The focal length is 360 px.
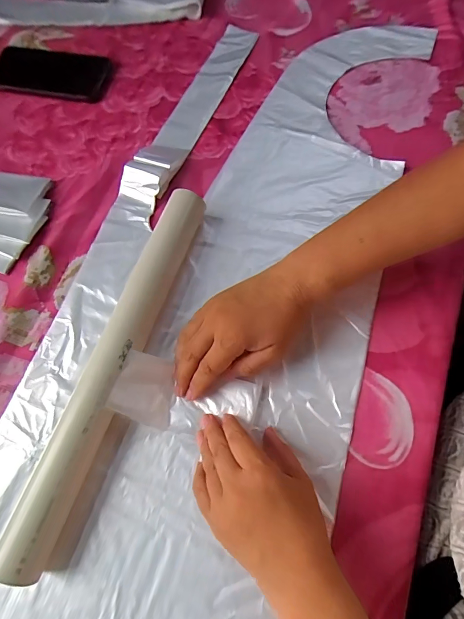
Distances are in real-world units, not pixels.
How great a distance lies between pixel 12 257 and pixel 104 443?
22.9 centimetres

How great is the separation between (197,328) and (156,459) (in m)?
0.119

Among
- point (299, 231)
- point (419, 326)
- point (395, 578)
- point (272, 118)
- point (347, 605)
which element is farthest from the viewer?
point (272, 118)

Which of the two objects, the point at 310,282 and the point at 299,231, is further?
the point at 299,231

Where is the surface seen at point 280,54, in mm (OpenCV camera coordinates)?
(66, -342, 500)

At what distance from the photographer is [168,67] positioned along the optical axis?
50.0 cm

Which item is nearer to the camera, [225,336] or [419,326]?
[225,336]

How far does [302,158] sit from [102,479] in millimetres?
393

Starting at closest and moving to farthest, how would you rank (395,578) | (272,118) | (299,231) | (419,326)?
(395,578) → (419,326) → (299,231) → (272,118)

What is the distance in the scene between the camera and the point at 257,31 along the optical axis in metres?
0.524

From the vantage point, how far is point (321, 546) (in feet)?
0.778

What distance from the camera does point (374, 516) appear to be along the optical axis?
0.285 meters

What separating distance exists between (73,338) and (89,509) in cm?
15.6

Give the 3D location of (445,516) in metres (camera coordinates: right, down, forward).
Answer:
(0.185, 0.180, 0.307)

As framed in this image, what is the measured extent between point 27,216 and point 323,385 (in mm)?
362

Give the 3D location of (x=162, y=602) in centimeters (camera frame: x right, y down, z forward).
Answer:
(-5.3, 22.4, 26.9)

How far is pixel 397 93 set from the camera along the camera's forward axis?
0.462 meters

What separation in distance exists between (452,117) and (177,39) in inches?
14.93

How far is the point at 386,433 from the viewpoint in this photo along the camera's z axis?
311mm

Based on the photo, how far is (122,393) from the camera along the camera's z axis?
0.307m

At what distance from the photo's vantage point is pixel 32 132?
469 millimetres

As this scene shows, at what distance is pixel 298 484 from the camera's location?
10.30 inches
